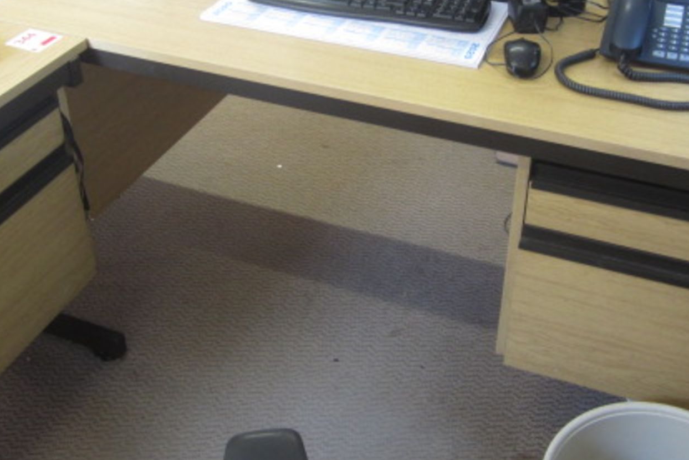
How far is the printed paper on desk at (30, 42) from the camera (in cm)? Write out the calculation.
Endpoints: (5, 43), (62, 37)
Actual size: about 10.0 cm
Size in the image = sqrt((62 - 5)^2 + (43 - 37)^2) = 57 px
Focal length: about 820 px
Depth = focal length * actual size / size in the image = 820 * 10.0 / 57 = 143.9 cm
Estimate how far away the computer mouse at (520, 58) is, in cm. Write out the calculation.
Endpoints: (522, 38), (522, 79)
Actual size: about 6.6 cm
Size in the image = 79 - 38 = 41 px
Depth = focal length * actual size / size in the image = 820 * 6.6 / 41 = 132.0 cm
